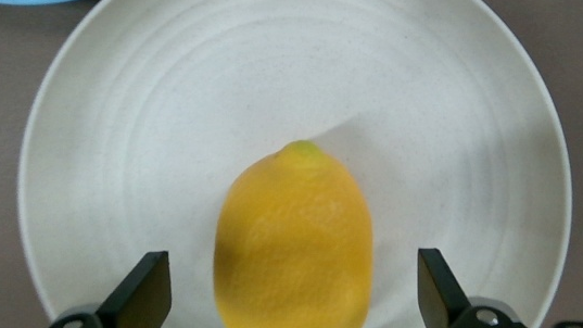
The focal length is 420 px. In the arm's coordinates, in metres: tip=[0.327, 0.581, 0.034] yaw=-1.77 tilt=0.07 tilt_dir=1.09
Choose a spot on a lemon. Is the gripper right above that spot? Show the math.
Lemon: at (293, 235)
Where the gripper would land: (294, 256)
Offset right in the picture ≈ 0.002 m
Offset up in the picture ≈ 0.014 m
Picture right, in the arm's axes = (cos(yaw), sin(yaw)) = (cos(-1.77), sin(-1.77)) = (-0.198, -0.980)
Picture up, in the arm's axes = (-sin(yaw), cos(yaw)) = (0.980, -0.198)
Move = offset right × picture right + offset up × picture up = 0.002 × (-0.198, -0.980) + 0.014 × (0.980, -0.198) = (0.013, -0.005) m
Goal = tip + move = (0.327, 0.581) + (0.013, -0.005) = (0.340, 0.576) m
Distance to move = √(0.013² + (-0.005)²) = 0.014 m
Lined up (within 0.02 m)? 0.014 < 0.02, so yes
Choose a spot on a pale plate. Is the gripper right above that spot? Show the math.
Pale plate: at (255, 41)
Where the gripper would land: (294, 256)
Offset right in the picture ≈ -0.018 m
Offset up in the picture ≈ 0.084 m
Picture right, in the arm's axes = (cos(yaw), sin(yaw)) = (cos(-1.77), sin(-1.77)) = (-0.198, -0.980)
Picture up, in the arm's axes = (-sin(yaw), cos(yaw)) = (0.980, -0.198)
Move = offset right × picture right + offset up × picture up = -0.018 × (-0.198, -0.980) + 0.084 × (0.980, -0.198) = (0.086, 0.001) m
Goal = tip + move = (0.327, 0.581) + (0.086, 0.001) = (0.413, 0.582) m
Distance to move = √(0.086² + 0.001²) = 0.086 m
Lined up (within 0.02 m)? 0.086 ≥ 0.02, so no
